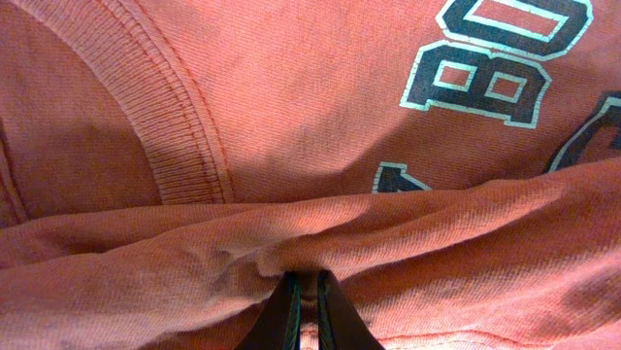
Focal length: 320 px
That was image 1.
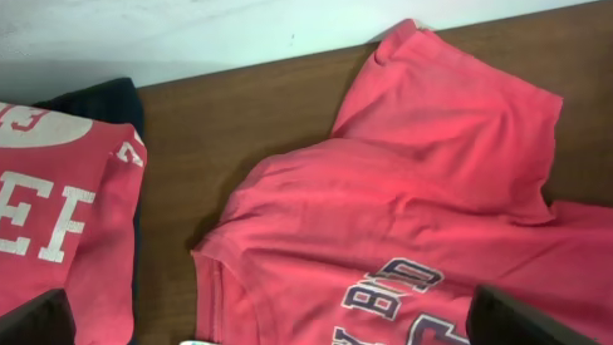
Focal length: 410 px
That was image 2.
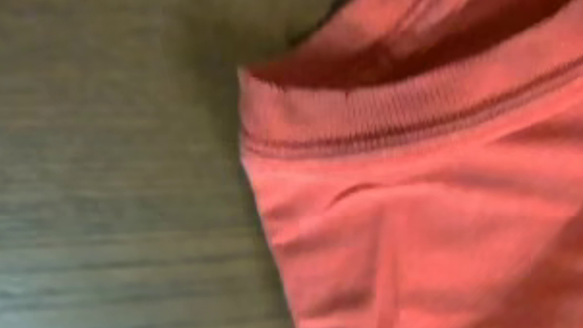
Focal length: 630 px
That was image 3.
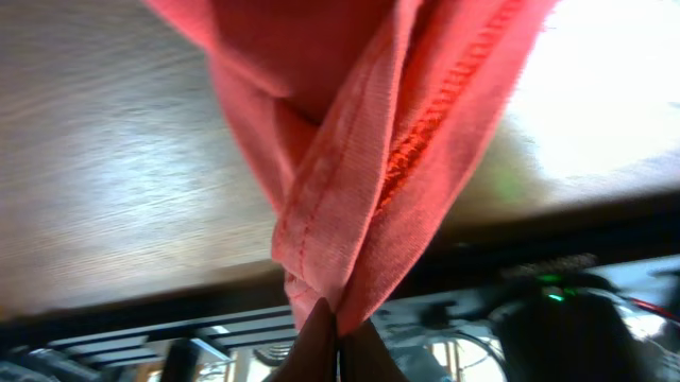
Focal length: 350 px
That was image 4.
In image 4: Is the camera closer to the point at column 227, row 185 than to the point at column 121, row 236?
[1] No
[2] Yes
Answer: 2
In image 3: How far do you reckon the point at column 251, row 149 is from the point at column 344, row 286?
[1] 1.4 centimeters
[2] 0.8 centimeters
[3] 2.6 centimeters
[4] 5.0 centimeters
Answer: 4
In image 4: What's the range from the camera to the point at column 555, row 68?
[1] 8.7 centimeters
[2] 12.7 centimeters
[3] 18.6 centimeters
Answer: 2
